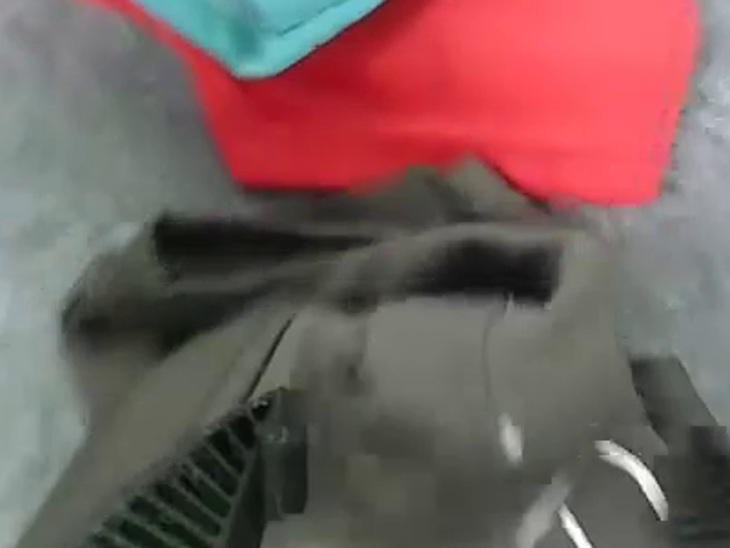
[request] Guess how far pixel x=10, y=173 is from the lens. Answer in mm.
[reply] ~202 mm.
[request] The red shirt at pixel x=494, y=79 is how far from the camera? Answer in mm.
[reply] ~185 mm.
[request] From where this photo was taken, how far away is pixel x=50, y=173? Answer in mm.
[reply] ~202 mm.
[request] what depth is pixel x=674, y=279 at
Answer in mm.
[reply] ~209 mm.
